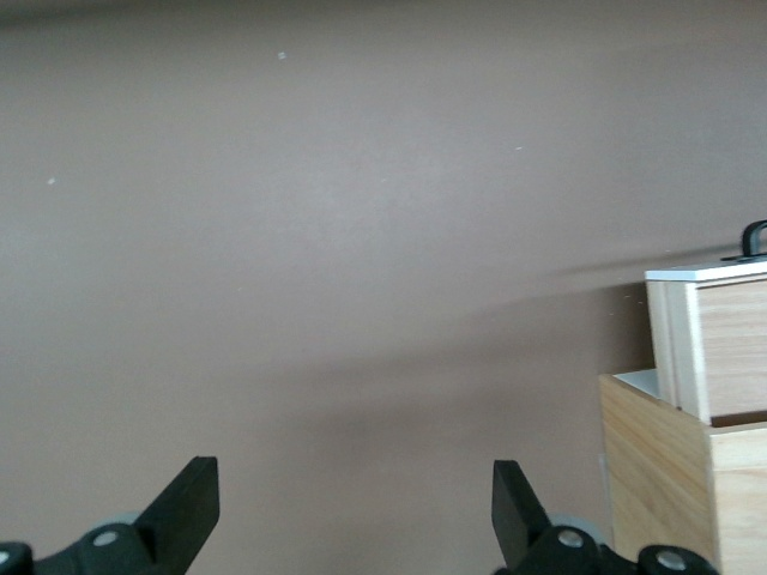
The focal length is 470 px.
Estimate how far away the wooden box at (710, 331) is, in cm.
43.3
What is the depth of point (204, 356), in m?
0.588
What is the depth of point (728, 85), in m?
0.553
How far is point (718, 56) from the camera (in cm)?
55.2
